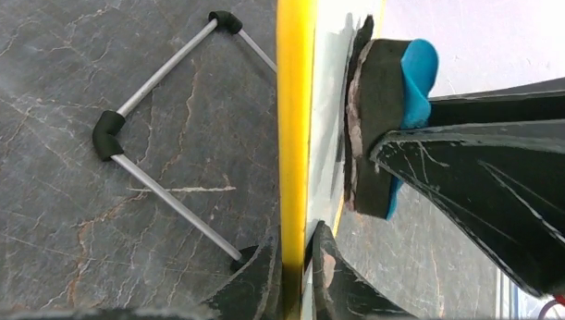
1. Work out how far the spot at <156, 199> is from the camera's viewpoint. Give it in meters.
The spot at <156, 199> sits about 0.211 m away.
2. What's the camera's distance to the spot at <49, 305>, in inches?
About 6.3 in.
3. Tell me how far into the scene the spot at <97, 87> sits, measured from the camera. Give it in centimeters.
21.0 cm or so.
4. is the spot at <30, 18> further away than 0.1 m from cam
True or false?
True
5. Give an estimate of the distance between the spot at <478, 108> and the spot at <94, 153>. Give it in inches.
About 6.7 in, straight-line.
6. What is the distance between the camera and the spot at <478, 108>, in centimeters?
About 14.7 cm from the camera.
